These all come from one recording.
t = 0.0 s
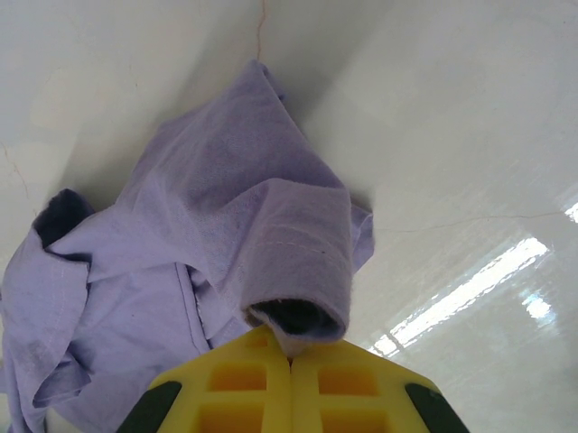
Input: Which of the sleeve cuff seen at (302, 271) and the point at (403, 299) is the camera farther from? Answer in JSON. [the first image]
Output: {"result": "point at (403, 299)"}
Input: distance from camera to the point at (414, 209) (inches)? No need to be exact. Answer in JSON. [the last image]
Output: {"result_in": 8}
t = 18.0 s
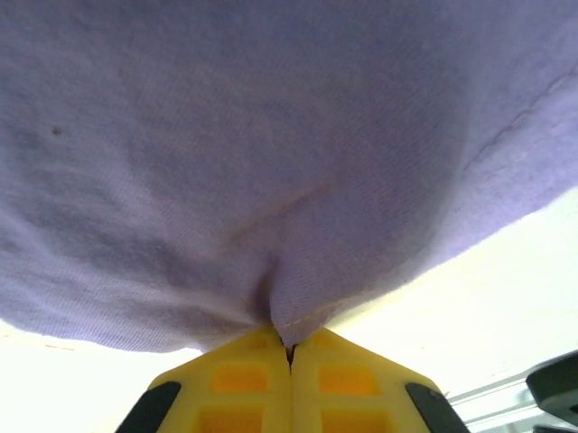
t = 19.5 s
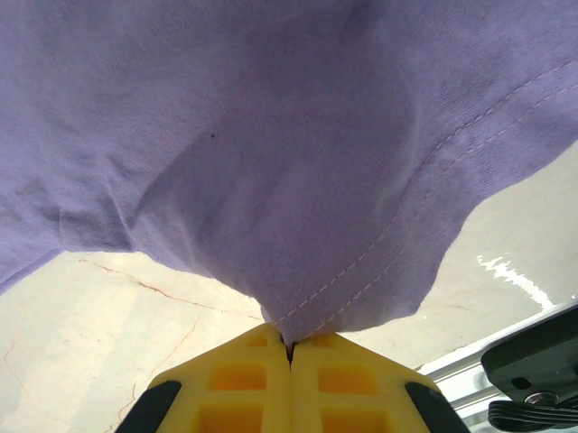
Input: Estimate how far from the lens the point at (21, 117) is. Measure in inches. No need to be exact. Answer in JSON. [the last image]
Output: {"result_in": 4}
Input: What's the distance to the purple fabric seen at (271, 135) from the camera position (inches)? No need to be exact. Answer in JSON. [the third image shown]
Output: {"result_in": 4}
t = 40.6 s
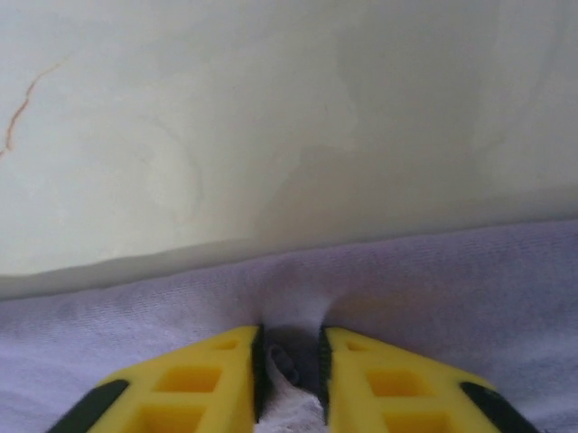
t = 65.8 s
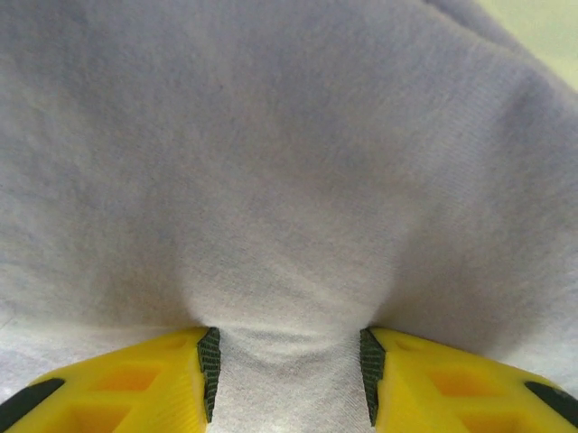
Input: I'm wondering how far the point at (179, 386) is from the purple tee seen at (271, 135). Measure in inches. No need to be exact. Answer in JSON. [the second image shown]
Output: {"result_in": 2}
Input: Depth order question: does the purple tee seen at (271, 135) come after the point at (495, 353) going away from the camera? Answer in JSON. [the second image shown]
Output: {"result": false}
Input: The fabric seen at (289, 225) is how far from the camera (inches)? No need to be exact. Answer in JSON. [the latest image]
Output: {"result_in": 3}
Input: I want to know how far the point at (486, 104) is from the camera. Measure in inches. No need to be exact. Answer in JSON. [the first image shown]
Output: {"result_in": 6}
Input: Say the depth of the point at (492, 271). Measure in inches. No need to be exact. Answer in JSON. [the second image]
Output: {"result_in": 3}
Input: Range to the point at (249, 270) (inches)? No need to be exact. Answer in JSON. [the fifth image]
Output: {"result_in": 3}
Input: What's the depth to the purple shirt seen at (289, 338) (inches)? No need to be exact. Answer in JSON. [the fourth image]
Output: {"result_in": 4}
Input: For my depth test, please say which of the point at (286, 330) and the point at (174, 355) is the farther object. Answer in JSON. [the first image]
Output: {"result": "point at (174, 355)"}
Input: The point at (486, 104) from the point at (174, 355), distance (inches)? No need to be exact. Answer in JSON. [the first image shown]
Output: {"result_in": 10}
